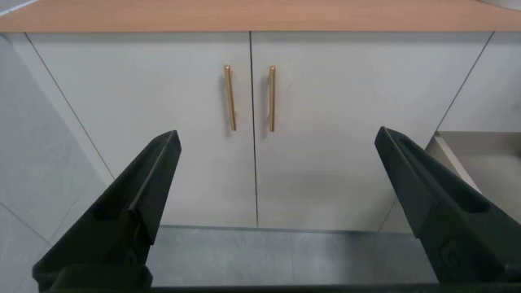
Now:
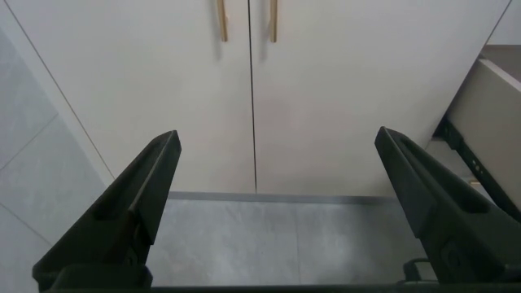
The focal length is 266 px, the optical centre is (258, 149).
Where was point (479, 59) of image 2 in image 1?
[435, 136]
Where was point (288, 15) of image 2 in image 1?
[283, 109]
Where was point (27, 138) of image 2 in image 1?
[73, 196]
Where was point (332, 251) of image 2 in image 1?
[322, 277]
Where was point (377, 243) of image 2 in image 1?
[361, 270]
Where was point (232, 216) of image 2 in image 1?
[237, 245]
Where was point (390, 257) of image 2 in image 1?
[372, 283]
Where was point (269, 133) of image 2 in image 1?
[269, 184]
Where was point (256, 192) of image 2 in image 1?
[257, 226]
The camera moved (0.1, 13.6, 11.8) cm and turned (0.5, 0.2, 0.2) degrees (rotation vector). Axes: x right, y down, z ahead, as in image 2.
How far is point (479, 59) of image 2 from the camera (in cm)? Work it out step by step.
In image 1: (435, 136)
Lens distortion: small
Corrected for the turn = (435, 136) rotated by (-0.5, -0.2, -0.2) degrees = (434, 138)
Disparity in y = 138 - 59 = 79 px
Pixels from centre = 138 - 149 = -11 px
Depth = (focal length * move down - pixels from centre * move ahead) / disparity = (266 * 13.6 - (-11) * 11.8) / 79 = (3617.6 - (-129.8)) / 79 = 3747.4 / 79 = 47.4 cm
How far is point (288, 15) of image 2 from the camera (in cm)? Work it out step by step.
In image 1: (283, 109)
Lens distortion: small
Corrected for the turn = (283, 109) rotated by (-0.5, -0.2, -0.2) degrees = (282, 111)
Disparity in y = 111 - 15 = 96 px
Pixels from centre = 111 - 149 = -38 px
Depth = (focal length * move down - pixels from centre * move ahead) / disparity = (266 * 13.6 - (-38) * 11.8) / 96 = (3617.6 - (-448.4)) / 96 = 4066 / 96 = 42.4 cm
